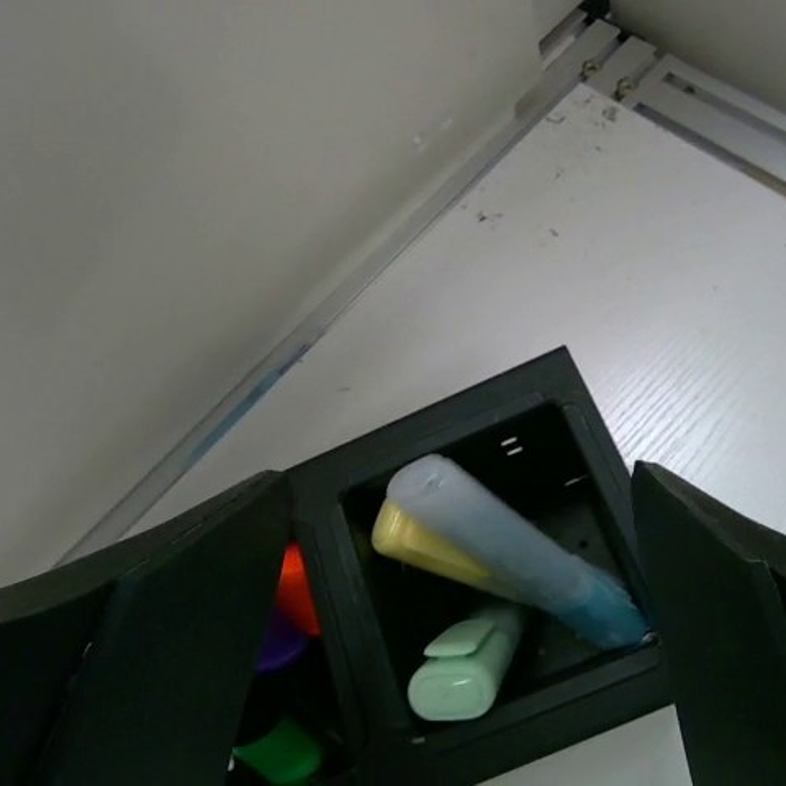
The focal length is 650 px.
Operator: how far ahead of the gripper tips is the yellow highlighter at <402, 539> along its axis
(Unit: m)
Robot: 0.012m
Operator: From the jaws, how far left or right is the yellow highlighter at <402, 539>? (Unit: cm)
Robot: 1.9cm left
